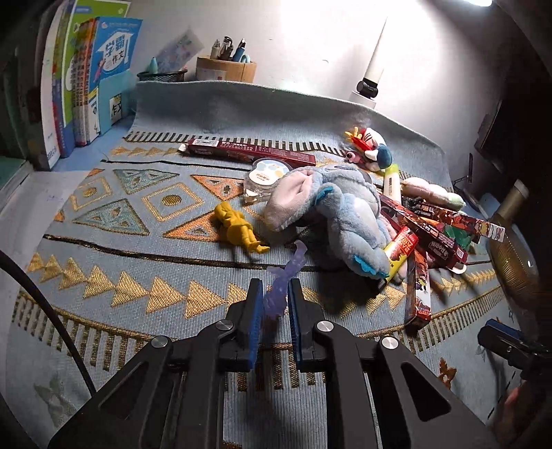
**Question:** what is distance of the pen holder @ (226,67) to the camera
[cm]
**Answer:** Approx. 22 cm.

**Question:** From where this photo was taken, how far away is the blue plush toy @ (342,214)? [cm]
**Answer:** Approx. 15 cm.

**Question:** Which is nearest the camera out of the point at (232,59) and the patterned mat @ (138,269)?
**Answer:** The patterned mat @ (138,269).

